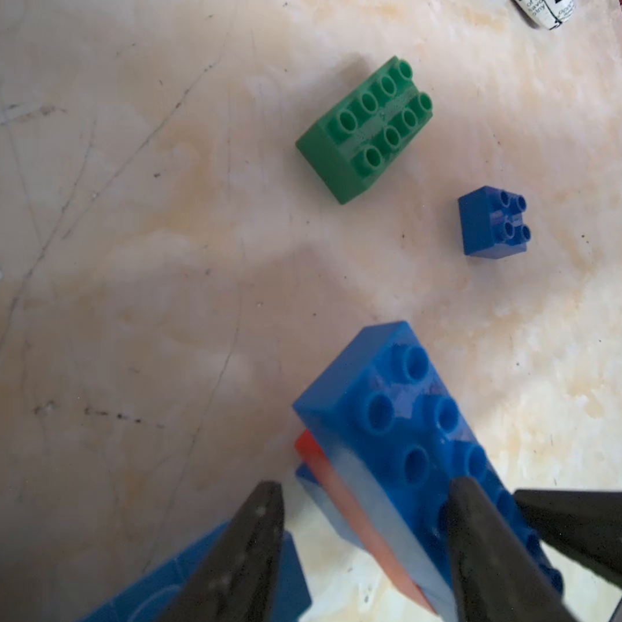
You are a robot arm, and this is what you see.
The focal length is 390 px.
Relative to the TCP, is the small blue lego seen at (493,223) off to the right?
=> yes
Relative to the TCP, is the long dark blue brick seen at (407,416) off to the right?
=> yes
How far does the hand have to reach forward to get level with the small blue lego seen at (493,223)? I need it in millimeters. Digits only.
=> 134
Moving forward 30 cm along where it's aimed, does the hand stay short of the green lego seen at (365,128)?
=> no
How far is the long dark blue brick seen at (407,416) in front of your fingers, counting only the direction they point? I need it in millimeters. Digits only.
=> 12
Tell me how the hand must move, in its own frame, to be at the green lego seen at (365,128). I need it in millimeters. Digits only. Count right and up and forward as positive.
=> (2, 67, 109)
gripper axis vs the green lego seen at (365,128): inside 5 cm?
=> no
